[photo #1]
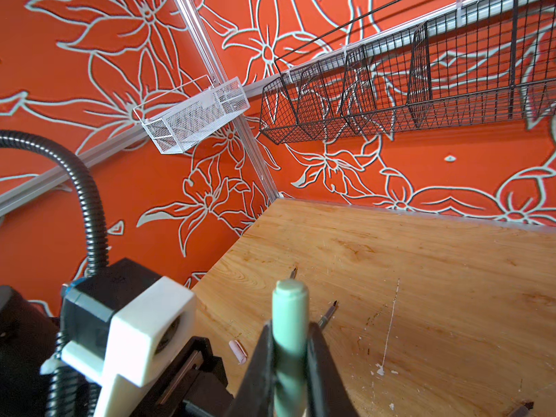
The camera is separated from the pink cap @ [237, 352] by 502mm.
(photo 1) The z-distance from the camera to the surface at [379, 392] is 356mm.
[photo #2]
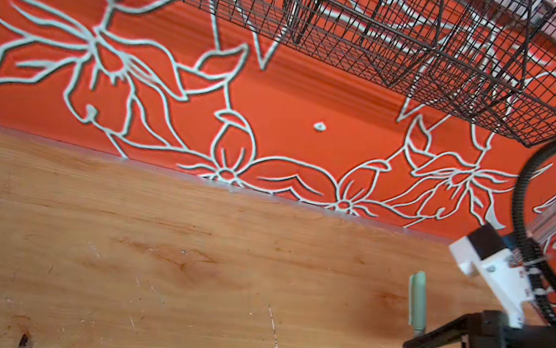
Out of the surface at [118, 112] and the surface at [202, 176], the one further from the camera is the surface at [202, 176].
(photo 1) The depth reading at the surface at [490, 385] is 308mm.
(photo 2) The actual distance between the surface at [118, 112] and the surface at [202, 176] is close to 156mm.
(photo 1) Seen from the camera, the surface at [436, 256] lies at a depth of 479mm.
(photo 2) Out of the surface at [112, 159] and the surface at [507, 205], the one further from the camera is the surface at [507, 205].
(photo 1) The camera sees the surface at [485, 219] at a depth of 511mm.
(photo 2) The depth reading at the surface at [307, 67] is 487mm.
